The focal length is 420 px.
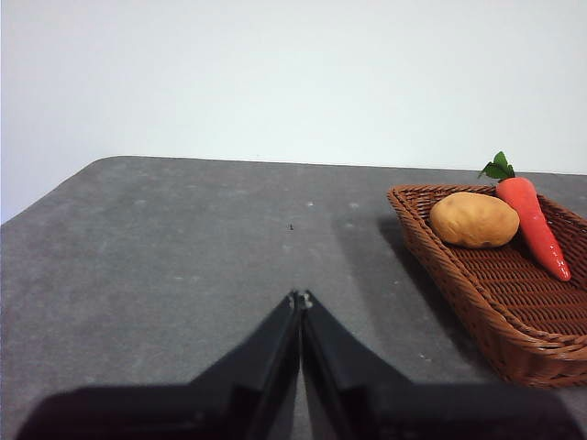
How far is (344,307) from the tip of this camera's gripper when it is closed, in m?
0.252

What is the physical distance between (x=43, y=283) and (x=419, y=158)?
0.638 metres

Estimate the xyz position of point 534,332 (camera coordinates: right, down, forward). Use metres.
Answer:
(0.146, 0.070, 0.261)

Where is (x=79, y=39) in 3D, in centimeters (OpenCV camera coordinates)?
(-35.8, -29.3, 67.7)

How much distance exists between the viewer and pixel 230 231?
0.501 meters

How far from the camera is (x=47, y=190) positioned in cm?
77.1

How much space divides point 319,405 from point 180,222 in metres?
0.451

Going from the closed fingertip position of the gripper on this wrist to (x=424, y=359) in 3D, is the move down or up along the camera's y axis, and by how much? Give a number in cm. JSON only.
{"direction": "down", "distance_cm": 8.0}

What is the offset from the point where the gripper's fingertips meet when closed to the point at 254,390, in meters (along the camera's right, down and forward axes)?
(-0.008, 0.002, -0.062)

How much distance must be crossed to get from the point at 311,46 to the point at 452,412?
2.350 feet

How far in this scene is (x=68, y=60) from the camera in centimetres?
68.7

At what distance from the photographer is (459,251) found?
0.464 meters

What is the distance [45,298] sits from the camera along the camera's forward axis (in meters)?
0.363

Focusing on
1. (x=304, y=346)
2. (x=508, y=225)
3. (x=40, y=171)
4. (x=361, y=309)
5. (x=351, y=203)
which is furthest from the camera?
(x=40, y=171)

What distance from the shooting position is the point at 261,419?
0.074 m

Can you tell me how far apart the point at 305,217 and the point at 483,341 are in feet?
0.943

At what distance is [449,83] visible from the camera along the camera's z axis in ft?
2.400

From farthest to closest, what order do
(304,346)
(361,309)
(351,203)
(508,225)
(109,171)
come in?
(109,171) > (351,203) > (508,225) > (361,309) > (304,346)

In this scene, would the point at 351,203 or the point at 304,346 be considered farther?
the point at 351,203

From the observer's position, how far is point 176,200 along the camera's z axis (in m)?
0.582

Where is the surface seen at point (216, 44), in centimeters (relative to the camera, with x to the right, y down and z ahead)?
(-13.7, -29.0, 68.8)

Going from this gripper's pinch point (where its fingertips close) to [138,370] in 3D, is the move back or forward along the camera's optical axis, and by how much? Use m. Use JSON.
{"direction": "forward", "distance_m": 0.162}

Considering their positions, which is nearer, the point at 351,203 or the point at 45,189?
the point at 351,203

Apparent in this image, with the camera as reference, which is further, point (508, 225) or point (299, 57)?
point (299, 57)

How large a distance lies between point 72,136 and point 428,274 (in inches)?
25.44

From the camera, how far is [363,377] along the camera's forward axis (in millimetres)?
80

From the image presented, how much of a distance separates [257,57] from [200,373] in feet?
1.821
